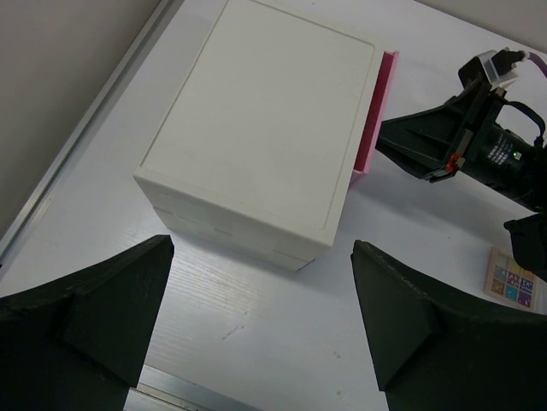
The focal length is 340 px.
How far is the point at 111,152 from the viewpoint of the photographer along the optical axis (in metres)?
0.437

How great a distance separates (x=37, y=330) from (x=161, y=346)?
34.4 centimetres

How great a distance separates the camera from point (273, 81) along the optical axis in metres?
0.306

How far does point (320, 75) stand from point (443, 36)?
16.05 inches

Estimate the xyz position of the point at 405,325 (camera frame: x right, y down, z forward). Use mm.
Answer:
(36, 32, 90)

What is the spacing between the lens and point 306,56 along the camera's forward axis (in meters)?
0.319

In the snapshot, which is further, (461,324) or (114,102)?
(114,102)

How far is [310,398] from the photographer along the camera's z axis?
1.235ft

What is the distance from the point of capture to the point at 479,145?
322 millimetres

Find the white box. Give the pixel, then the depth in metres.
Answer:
[256, 120], 0.292 metres

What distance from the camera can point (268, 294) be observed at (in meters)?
0.407

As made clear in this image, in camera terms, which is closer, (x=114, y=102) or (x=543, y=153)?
(x=543, y=153)

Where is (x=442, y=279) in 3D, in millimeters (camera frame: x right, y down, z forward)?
(222, 93, 439)

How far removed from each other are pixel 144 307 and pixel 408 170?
333mm

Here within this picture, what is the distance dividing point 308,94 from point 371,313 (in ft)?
0.766

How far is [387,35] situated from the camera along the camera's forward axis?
564mm

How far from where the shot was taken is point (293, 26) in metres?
0.328

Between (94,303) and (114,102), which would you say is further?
(114,102)
